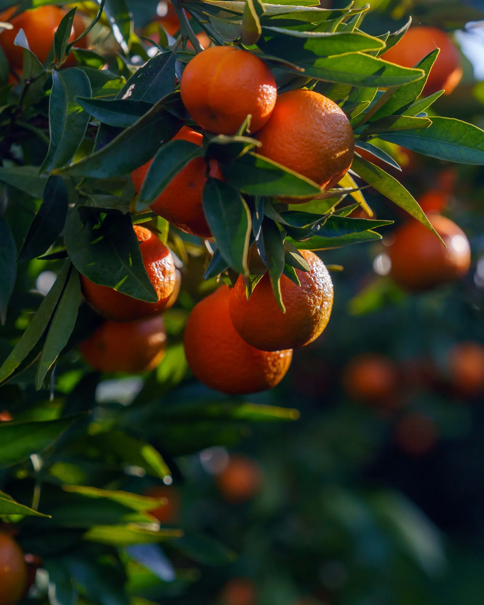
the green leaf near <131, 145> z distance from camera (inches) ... 18.5
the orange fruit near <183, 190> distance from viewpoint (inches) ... 19.4
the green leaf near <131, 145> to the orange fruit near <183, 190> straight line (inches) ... 1.7
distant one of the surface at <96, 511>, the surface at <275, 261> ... surface at <96, 511>
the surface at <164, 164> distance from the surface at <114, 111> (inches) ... 2.3
